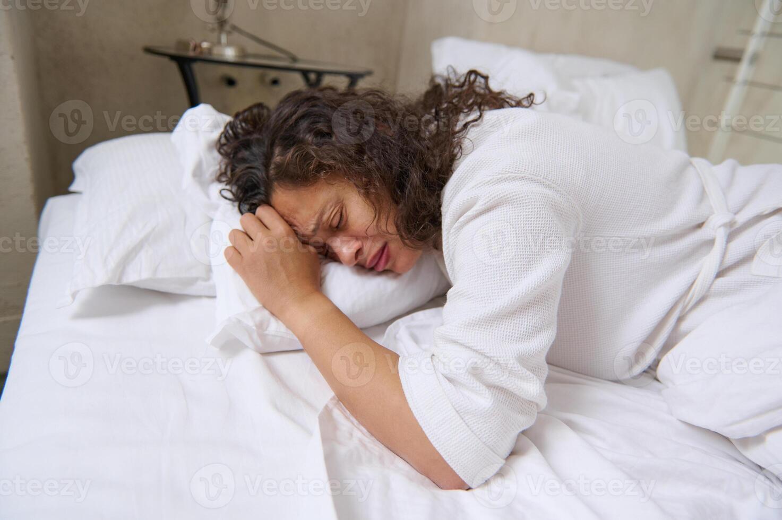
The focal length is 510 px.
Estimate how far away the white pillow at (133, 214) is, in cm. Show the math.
Endpoints: (150, 133), (151, 290)
Actual span ≈ 29.5 cm
Apparent span = √((151 - 150)² + (290 - 133)²) = 157 px
Depth = focal length · actual span / apparent span = 510 · 29.5 / 157 = 95.8 cm
